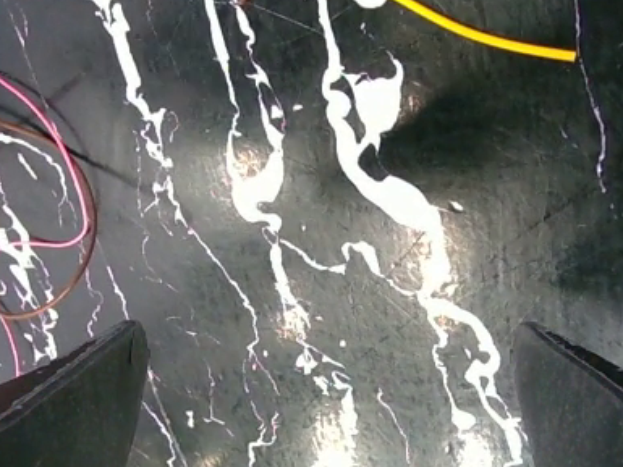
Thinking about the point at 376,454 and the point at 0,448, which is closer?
the point at 0,448

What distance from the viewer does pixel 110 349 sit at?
126mm

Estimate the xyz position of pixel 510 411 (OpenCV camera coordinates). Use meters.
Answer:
(0.058, 0.051, 0.179)

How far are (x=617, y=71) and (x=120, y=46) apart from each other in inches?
5.44

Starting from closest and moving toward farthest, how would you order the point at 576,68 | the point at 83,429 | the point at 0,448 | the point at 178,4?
the point at 0,448
the point at 83,429
the point at 576,68
the point at 178,4

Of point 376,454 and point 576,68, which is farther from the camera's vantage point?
point 376,454

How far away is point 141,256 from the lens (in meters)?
0.227

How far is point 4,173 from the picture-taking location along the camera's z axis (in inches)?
9.61

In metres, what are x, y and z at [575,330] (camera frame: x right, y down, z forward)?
(0.068, 0.025, 0.160)

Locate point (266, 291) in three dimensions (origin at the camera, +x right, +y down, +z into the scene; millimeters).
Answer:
(-14, 19, 205)

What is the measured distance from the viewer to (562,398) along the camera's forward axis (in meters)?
0.114

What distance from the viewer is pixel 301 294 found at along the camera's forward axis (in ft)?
0.652

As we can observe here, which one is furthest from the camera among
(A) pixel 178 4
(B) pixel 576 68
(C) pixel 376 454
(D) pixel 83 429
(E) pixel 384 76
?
(C) pixel 376 454

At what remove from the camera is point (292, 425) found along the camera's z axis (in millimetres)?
225

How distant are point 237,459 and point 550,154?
0.171 meters

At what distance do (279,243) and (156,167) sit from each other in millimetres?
48

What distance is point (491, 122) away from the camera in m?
0.150

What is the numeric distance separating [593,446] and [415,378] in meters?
0.093

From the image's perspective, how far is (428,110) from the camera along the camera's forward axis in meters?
0.156

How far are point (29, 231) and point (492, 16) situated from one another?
193 mm

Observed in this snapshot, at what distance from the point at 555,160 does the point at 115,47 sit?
132 millimetres

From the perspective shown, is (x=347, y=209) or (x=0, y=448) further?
(x=347, y=209)

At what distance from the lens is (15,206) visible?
9.80 inches
